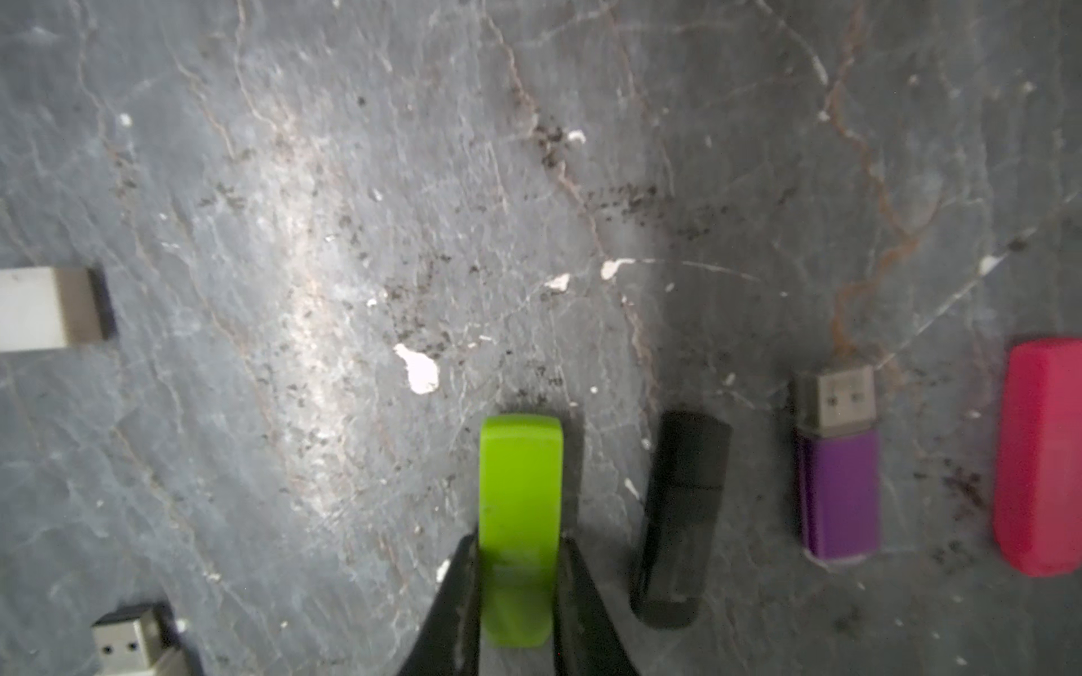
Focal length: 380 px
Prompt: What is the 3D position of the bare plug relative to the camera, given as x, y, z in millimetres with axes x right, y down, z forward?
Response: [78, 35, 93]

